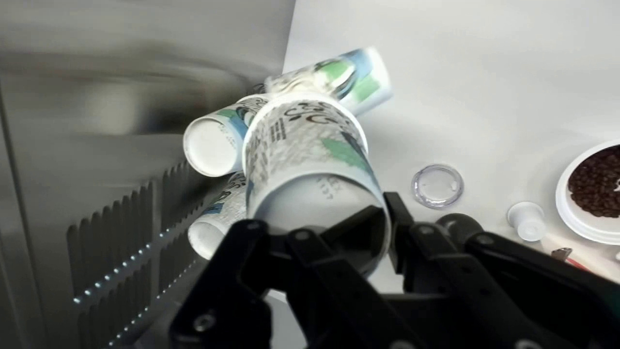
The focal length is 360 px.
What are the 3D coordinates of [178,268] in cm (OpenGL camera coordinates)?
(-18.5, -12.7, -49.0)

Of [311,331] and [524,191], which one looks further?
[524,191]

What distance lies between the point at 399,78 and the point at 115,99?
1.275 feet

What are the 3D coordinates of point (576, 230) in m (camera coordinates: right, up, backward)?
(0.364, -0.075, -0.490)

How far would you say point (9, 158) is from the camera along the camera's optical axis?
0.227 metres

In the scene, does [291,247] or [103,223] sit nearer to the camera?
[291,247]

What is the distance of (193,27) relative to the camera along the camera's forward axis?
35.6cm

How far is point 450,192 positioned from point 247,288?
0.536 m

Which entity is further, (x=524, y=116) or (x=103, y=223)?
(x=524, y=116)

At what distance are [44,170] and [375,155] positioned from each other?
0.451m

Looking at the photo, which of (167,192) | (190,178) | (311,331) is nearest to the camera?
(311,331)

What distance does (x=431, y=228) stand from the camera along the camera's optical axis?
129mm

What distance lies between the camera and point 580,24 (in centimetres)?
43.9

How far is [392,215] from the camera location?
148 mm

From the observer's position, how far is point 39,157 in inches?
9.69

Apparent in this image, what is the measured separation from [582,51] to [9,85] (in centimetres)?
58.3

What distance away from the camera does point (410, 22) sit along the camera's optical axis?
1.637ft

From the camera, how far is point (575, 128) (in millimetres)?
486

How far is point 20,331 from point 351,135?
0.989 ft

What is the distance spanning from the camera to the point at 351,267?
0.325 feet

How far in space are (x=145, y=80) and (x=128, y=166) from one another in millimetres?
81

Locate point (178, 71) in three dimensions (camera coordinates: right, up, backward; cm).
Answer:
(-13.5, 10.6, -35.8)

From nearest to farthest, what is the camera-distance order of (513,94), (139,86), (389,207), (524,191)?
1. (389,207)
2. (139,86)
3. (513,94)
4. (524,191)
